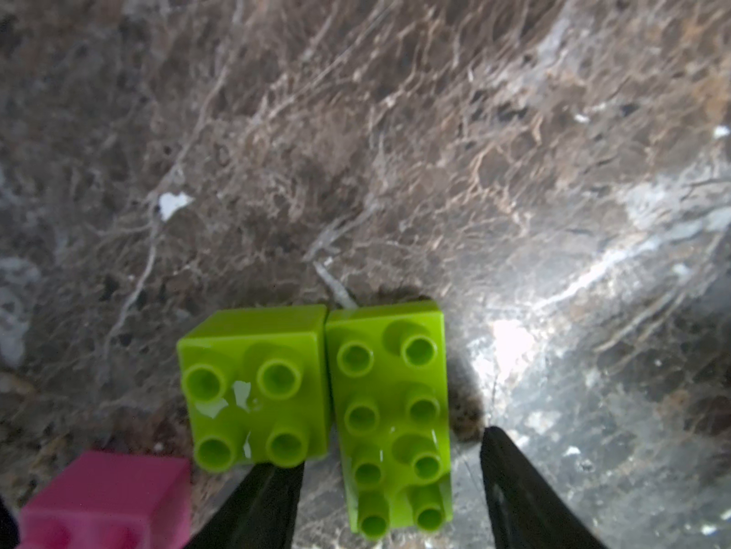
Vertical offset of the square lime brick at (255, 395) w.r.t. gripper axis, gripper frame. 31mm up
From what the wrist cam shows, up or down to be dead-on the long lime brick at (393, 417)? Up
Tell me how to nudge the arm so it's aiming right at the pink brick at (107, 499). 74mm to the left, 0mm down
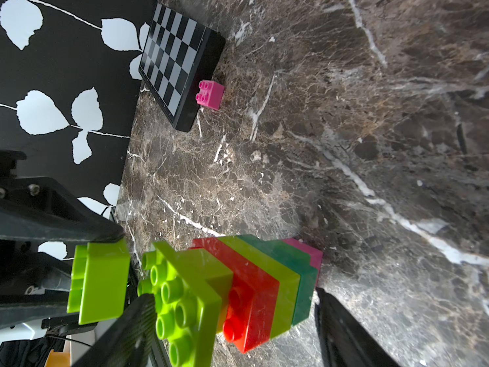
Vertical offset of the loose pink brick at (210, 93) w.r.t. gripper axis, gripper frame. 48mm up
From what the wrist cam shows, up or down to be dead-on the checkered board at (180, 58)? Up
